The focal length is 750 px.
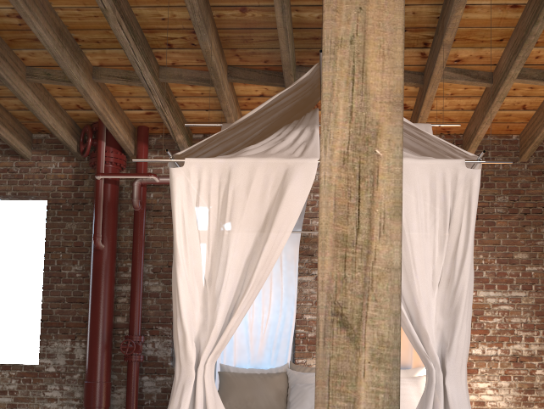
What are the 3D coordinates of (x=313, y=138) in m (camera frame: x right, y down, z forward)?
(0.25, -0.39, 4.66)

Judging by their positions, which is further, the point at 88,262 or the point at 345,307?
the point at 88,262

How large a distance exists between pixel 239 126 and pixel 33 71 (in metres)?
2.91

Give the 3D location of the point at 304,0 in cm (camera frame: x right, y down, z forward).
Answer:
(23, -144, 559)

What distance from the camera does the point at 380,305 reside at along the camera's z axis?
251cm

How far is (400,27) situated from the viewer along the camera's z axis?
107 inches

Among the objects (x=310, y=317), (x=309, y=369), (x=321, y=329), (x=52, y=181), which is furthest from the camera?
(x=52, y=181)

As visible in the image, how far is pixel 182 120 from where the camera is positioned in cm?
765

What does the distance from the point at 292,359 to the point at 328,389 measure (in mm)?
5300

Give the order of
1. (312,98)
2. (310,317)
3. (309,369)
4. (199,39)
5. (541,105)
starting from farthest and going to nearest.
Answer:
(310,317), (541,105), (309,369), (199,39), (312,98)

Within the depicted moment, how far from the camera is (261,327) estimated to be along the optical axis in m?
6.42

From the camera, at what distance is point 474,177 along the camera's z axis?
14.0 ft

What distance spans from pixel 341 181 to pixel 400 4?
2.17 feet

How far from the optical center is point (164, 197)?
318 inches

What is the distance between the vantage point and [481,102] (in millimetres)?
7023

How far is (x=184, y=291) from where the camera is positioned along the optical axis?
13.9 feet

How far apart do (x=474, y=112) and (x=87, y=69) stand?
11.9 ft

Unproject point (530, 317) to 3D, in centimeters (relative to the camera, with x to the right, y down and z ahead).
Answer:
(265, 115, 750)

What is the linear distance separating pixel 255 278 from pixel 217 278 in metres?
0.22

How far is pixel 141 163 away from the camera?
792 centimetres

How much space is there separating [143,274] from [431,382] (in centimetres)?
445

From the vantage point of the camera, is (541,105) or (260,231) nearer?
(260,231)
